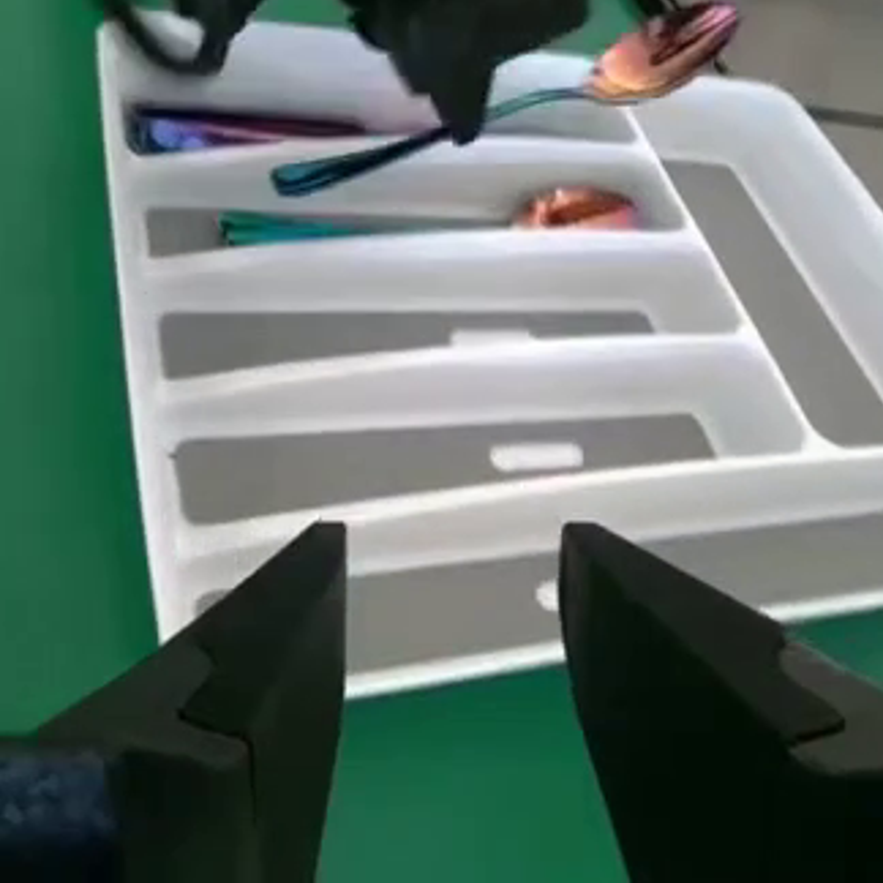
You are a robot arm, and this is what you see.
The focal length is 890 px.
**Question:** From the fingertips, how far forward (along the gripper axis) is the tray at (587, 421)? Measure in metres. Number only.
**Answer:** 0.252

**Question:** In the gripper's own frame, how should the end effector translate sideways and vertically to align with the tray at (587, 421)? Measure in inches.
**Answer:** right: 3.2, down: 3.4

